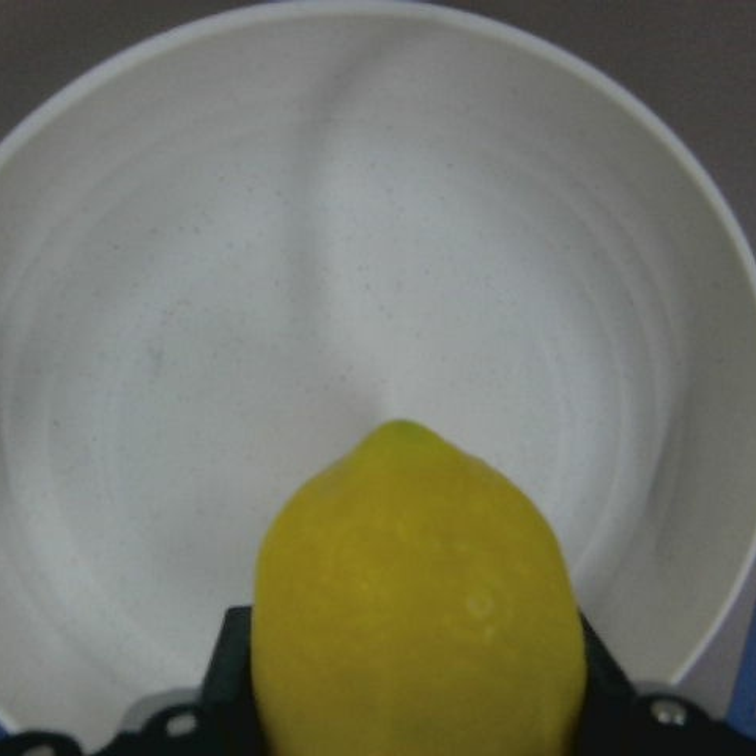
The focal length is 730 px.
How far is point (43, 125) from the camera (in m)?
0.132
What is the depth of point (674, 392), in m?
0.181
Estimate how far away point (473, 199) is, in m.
0.167
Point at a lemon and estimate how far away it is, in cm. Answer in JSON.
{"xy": [418, 622], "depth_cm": 10.8}
